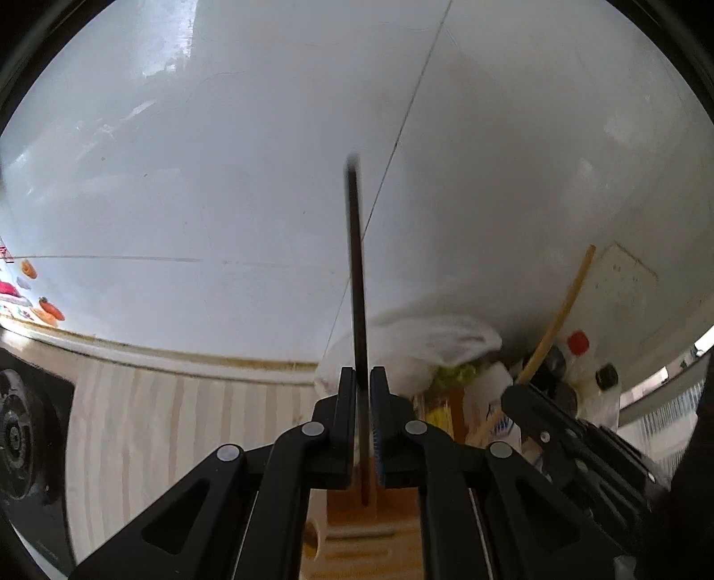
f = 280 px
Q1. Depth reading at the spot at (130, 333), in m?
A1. It's 0.254 meters away.

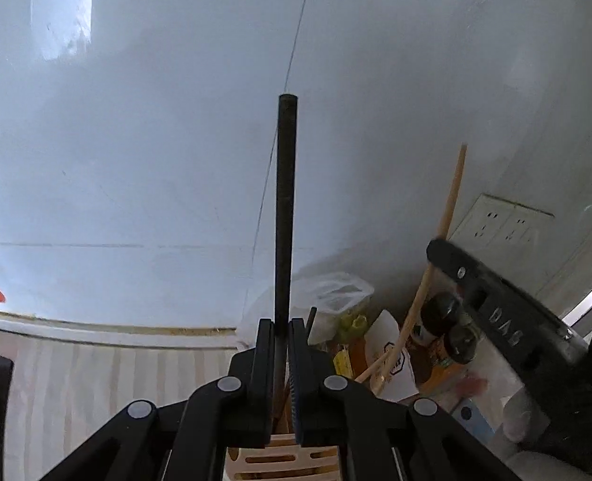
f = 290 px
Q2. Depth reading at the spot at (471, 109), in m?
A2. It's 0.209 meters away.

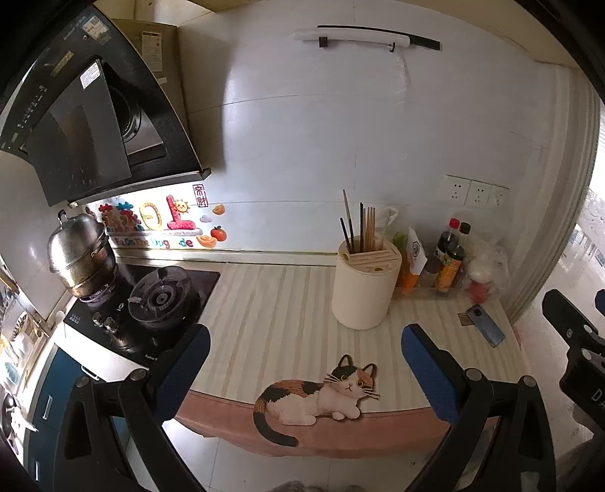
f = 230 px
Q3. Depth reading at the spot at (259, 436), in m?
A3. It's 0.355 meters away.

